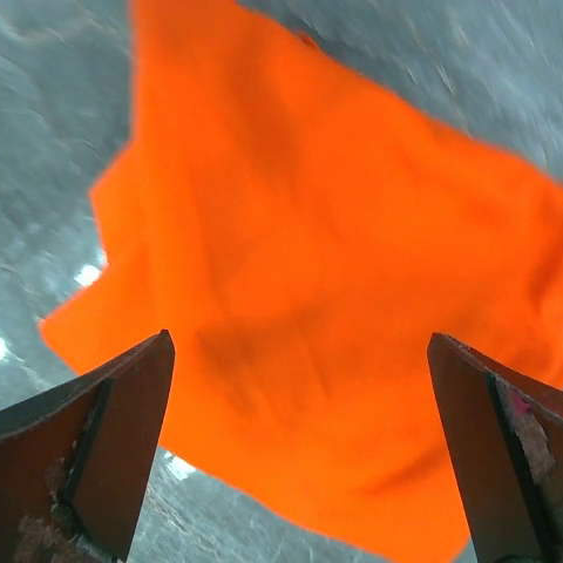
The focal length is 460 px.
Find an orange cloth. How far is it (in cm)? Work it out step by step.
Location: (293, 222)
Endpoints: (213, 475), (413, 109)
Size in pixels = √((413 - 213)² + (475 - 109)²) = 417 px
Actual size ≈ 17.5 cm
Depth = focal length × actual size / size in pixels = 460 × 17.5 / 417 = 19.3 cm
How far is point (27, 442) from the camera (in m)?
0.073
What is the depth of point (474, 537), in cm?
11.4
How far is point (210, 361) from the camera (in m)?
0.191
